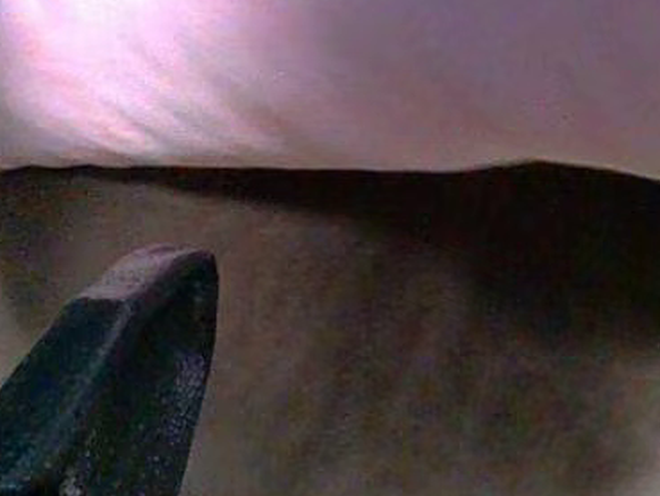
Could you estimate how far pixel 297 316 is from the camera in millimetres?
299

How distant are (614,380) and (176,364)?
0.23 meters

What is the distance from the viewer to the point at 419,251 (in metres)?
0.30

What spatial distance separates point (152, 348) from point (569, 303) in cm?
23.2

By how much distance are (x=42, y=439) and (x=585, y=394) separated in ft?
0.80

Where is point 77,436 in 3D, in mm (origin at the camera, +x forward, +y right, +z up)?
(65, -21, -16)

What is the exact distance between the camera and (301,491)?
0.29 metres

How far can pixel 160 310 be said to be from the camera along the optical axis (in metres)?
0.08

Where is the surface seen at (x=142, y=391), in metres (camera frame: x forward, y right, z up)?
(0.077, -0.019, -0.015)

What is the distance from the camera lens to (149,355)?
80 mm

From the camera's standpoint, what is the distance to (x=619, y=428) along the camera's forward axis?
26.7 cm

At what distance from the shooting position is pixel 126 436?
74mm

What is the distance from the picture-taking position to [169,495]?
88mm

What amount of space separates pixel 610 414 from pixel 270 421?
0.434 ft

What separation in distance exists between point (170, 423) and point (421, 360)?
0.21 m

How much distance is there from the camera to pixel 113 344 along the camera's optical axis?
0.07 m

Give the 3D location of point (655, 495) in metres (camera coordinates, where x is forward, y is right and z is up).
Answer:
(0.263, 0.122, -0.092)

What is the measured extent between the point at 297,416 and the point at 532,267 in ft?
0.36
